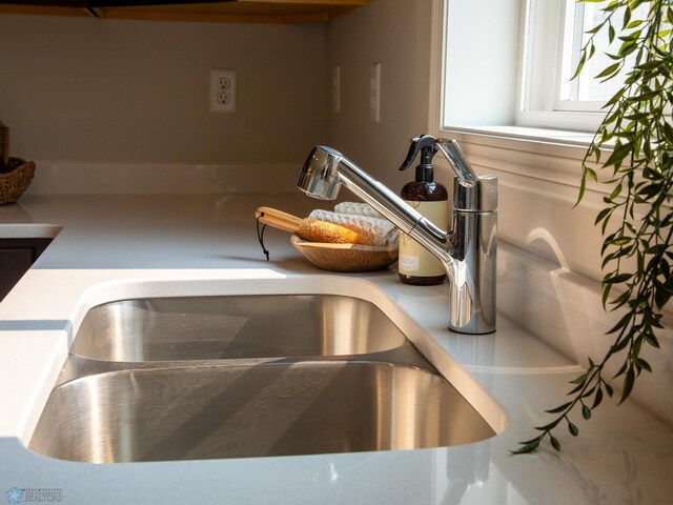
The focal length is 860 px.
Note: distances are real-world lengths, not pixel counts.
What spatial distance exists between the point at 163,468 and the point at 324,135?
2112 mm

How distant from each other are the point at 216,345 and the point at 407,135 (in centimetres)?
62

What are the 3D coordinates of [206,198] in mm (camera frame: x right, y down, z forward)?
(-380, -158, 2504)

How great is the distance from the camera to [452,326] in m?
1.10

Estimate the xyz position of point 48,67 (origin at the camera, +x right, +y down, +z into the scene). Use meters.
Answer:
(-0.85, -0.55, 2.54)

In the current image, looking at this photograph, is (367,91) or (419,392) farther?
(367,91)

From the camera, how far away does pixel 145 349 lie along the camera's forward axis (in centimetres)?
143

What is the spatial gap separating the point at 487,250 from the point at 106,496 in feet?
1.92

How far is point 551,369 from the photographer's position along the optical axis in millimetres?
969

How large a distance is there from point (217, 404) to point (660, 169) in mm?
660

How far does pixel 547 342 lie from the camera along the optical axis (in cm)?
106

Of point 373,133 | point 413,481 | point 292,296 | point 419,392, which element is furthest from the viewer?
point 373,133

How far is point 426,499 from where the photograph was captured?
642mm

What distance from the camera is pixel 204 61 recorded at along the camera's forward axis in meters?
2.62

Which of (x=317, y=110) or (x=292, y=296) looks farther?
(x=317, y=110)

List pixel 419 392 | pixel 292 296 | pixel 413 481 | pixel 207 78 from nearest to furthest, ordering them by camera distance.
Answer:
pixel 413 481, pixel 419 392, pixel 292 296, pixel 207 78

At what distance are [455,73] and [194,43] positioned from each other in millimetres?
1329

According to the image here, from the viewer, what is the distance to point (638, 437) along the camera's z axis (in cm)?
77

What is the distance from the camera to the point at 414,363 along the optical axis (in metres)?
1.08

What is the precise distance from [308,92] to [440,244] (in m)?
1.71

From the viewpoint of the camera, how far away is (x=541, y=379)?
934mm

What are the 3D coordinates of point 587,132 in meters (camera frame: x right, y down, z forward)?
(0.37, -0.18, 1.28)

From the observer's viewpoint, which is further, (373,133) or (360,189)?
(373,133)
